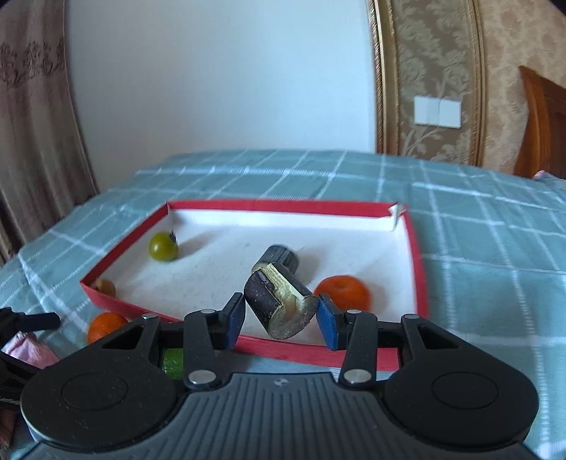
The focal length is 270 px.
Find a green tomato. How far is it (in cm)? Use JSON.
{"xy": [162, 246], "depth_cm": 27.4}
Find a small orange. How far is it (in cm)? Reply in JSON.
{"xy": [343, 292], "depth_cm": 18.3}
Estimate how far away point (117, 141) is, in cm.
93.2
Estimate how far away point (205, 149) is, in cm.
91.9
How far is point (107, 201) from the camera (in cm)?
51.0
